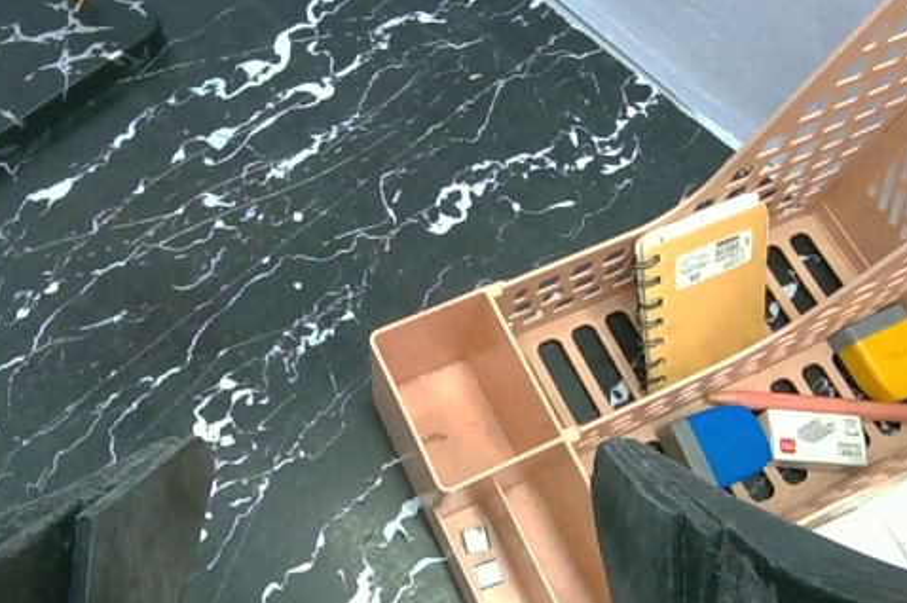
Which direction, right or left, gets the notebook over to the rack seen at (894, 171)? right
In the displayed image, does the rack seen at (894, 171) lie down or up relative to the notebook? up
